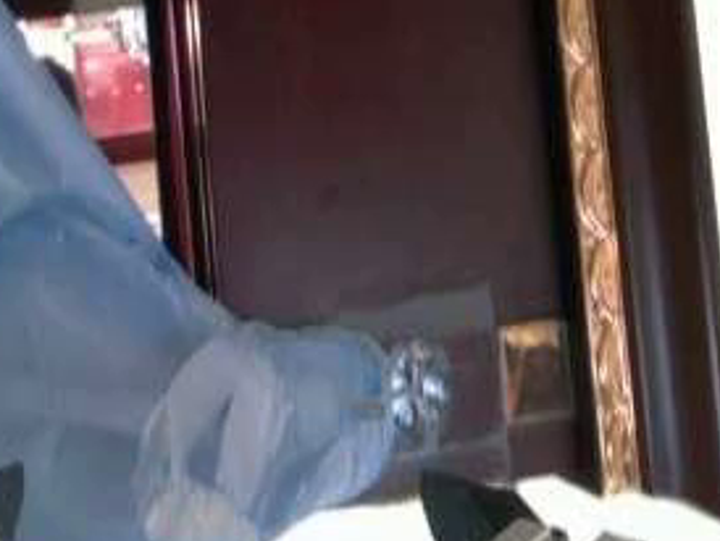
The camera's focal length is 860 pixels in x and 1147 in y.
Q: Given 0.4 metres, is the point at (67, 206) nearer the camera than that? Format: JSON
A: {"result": true}
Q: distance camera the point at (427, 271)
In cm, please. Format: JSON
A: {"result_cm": 31.4}
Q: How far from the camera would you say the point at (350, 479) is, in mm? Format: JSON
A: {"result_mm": 295}
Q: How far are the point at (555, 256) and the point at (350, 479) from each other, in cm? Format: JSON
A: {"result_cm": 9.7}
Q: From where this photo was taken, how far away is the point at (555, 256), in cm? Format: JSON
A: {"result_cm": 32.7}
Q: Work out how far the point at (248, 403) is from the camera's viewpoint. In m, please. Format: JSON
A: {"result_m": 0.269}
